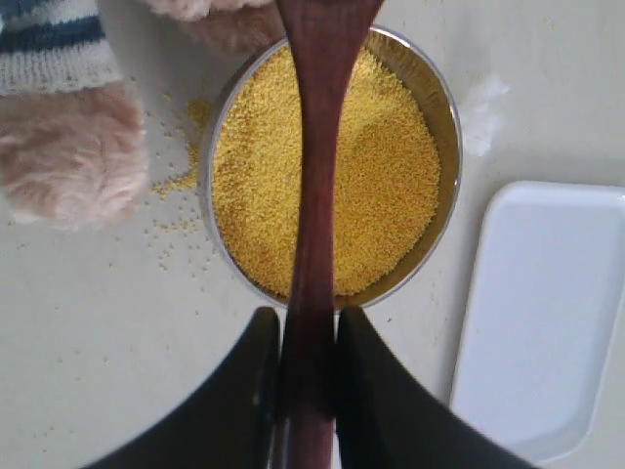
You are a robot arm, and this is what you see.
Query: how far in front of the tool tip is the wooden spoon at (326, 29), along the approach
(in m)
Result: 0.012 m
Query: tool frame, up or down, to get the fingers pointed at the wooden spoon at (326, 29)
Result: up
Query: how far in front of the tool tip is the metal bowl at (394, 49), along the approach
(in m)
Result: 0.145 m
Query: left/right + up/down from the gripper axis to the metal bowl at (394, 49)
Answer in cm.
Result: right: 4.3 cm, then up: 6.5 cm
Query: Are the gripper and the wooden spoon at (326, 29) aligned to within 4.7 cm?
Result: no
